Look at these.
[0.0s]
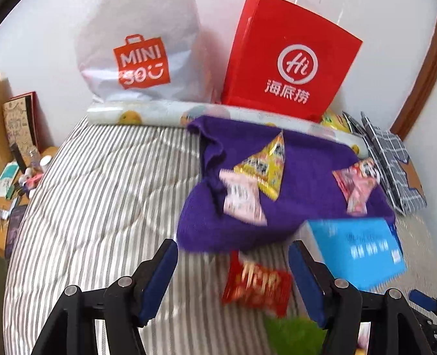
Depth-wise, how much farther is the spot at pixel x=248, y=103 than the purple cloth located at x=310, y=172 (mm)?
57 mm

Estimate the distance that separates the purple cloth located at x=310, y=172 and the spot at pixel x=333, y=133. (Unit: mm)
145 mm

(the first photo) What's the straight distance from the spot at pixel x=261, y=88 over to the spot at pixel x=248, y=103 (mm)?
42 mm

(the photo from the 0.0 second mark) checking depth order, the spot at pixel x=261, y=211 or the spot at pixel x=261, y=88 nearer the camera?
the spot at pixel x=261, y=211

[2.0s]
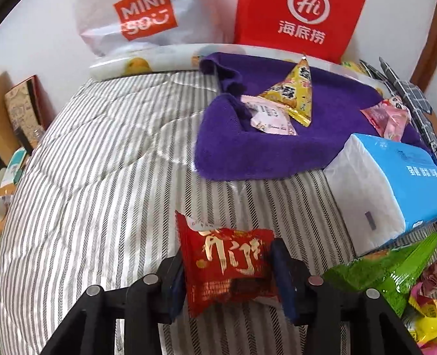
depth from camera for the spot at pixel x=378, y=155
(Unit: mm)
109 mm

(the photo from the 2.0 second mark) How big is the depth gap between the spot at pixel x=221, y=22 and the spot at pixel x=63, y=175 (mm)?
142 mm

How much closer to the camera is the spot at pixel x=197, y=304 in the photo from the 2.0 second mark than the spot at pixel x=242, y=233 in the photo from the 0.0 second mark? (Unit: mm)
97 mm

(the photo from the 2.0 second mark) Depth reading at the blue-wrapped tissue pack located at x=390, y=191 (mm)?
92 mm

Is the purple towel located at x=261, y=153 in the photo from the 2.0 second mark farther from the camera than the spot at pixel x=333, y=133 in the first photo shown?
no

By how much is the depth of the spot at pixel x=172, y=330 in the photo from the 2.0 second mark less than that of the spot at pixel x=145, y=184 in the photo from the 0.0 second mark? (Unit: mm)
154 mm

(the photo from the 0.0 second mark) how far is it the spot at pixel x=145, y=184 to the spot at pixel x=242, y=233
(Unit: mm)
138 mm

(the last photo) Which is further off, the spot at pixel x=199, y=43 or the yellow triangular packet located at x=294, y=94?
the spot at pixel x=199, y=43

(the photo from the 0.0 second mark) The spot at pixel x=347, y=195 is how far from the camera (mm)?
294 mm

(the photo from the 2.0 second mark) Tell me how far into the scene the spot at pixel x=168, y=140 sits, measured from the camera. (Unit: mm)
186 mm

